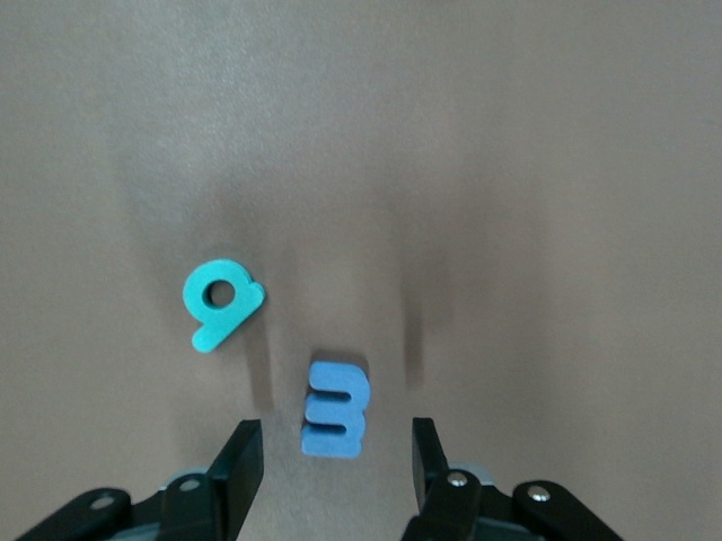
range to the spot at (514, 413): 7 inches
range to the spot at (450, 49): 6 inches
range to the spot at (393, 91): 6 inches
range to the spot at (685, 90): 7 inches
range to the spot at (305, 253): 6 inches
